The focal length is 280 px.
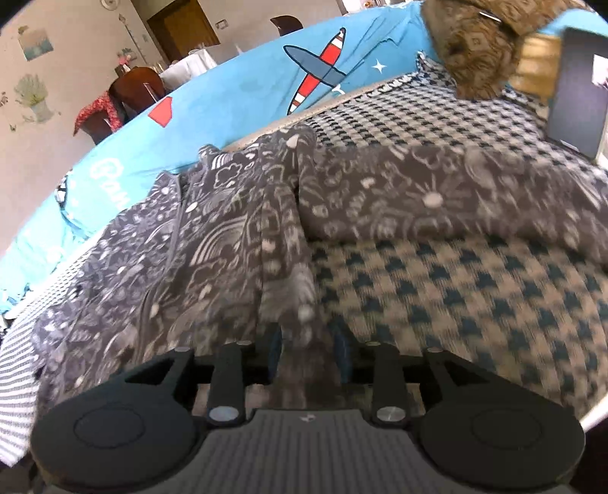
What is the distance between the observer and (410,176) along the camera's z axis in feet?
0.76

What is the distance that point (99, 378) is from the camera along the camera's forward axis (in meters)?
0.20

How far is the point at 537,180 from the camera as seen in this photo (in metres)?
0.16

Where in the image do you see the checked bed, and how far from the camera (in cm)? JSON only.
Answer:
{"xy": [456, 289], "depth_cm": 15.4}

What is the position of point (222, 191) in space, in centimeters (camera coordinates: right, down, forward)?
(-10.7, -7.4, 35.8)

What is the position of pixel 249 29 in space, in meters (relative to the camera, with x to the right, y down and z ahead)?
(-0.740, -2.960, 2.948)

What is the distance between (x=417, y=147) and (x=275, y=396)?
0.23 metres

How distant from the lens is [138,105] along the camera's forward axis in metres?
1.26

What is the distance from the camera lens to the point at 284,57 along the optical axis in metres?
0.44

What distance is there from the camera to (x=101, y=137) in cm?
143.0

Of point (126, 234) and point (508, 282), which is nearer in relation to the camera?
point (508, 282)

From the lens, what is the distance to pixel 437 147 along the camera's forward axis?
8.70 inches

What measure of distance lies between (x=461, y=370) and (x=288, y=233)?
163 millimetres

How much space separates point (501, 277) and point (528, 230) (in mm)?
42

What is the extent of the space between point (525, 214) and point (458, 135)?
0.15 metres

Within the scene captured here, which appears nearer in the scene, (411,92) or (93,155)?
(411,92)

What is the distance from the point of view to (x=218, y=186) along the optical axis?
38.0cm

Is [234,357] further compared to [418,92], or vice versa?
[418,92]
